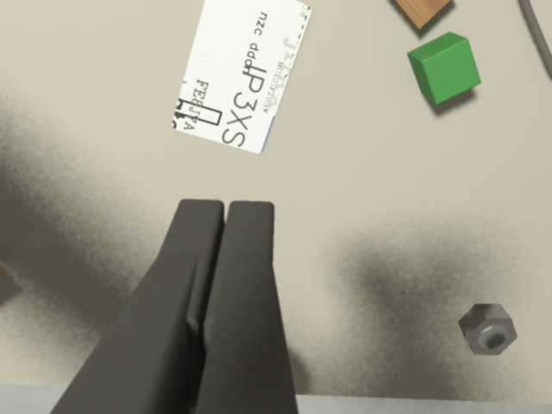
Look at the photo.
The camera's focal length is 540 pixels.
Q: the depth at the nut at pixel (492, 336)?
A: 38.7 centimetres
Q: Compute the distance between the fingertips and the card at pixel (240, 70).
A: 19.6 centimetres
Q: Where does point (526, 373) sit relative to the end effector, in its frame, along all three axes?
A: right by 20.1 centimetres / down by 24.2 centimetres / forward by 22.0 centimetres
Q: The block at pixel (444, 67): how far in front of the fingers, along the direction the hand points?
A: 18.2 centimetres
Q: In this wrist-cam shot, is the nut at pixel (492, 336) right of the fingers?
A: yes
Q: In gripper terms, how much left/right and up/down until the tool tip points at point (29, 335)?
A: left by 15.5 centimetres / down by 17.6 centimetres
Q: How far do I shift left or right to line up with point (465, 247)?
A: right by 13.4 centimetres
